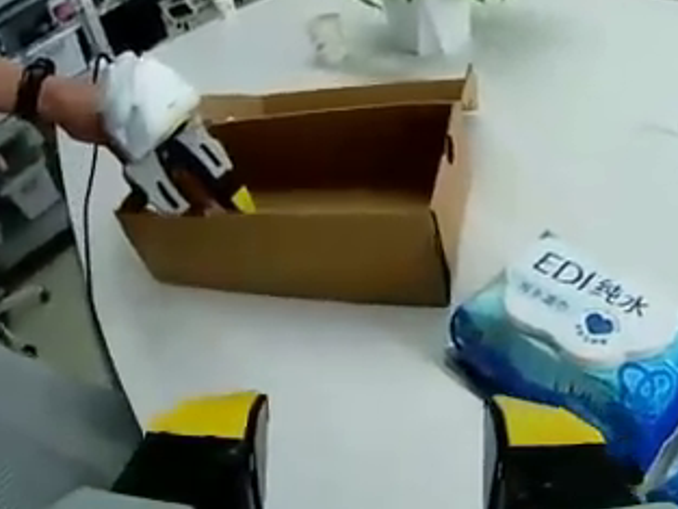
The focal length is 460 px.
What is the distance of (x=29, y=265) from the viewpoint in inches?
78.68

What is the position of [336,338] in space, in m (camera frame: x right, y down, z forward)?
(-0.002, 0.063, 0.337)

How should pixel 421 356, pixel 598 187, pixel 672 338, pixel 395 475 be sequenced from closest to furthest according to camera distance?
pixel 672 338 → pixel 395 475 → pixel 421 356 → pixel 598 187

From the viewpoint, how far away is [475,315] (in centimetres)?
25.3

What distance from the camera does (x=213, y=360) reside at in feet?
1.150

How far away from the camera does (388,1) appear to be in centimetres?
66.2

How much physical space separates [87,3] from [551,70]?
6.446 ft

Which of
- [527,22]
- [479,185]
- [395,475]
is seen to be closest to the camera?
[395,475]

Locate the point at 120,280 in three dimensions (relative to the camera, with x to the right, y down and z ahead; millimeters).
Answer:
(-237, 34, 459)

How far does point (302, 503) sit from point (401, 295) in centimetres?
16.4

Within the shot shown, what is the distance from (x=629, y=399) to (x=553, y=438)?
0.463ft

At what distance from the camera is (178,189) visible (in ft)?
1.302

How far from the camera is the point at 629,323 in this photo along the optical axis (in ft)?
0.649

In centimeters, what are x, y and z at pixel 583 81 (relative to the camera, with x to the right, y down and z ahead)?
(32.9, -22.6, 52.1)

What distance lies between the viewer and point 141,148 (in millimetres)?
321

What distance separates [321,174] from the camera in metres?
0.472

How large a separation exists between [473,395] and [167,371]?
0.237 metres

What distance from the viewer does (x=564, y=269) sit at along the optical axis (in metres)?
0.242

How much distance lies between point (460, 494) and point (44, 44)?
7.641 feet

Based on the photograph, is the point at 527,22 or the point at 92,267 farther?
the point at 527,22

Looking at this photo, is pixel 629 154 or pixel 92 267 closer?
pixel 629 154

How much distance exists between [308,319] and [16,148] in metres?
2.608

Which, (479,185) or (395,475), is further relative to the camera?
(479,185)
